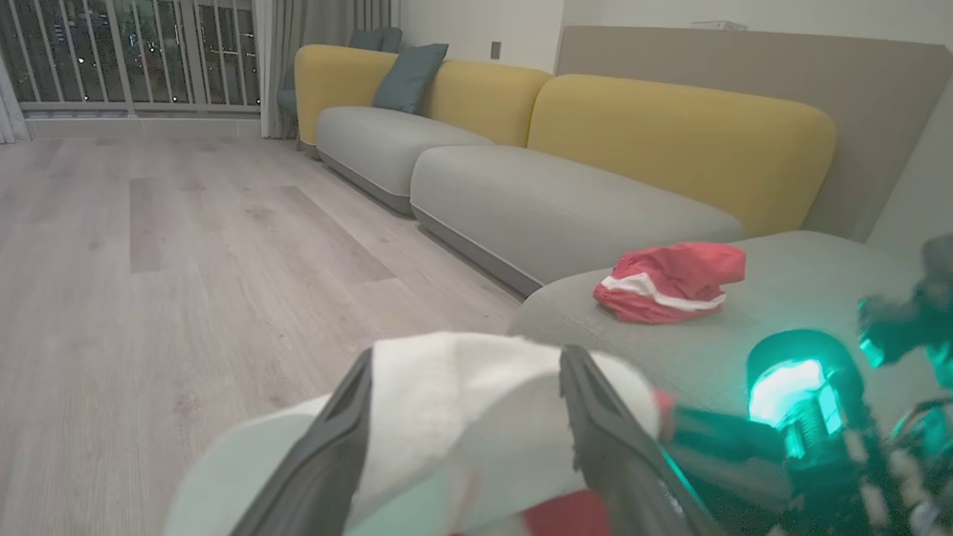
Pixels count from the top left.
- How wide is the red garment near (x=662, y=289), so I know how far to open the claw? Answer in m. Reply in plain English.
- The real width of the red garment near (x=662, y=289) is roughly 0.106 meters.
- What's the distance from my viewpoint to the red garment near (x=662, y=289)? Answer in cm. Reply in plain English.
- The camera sees the red garment near (x=662, y=289) at a depth of 61.3 centimeters.
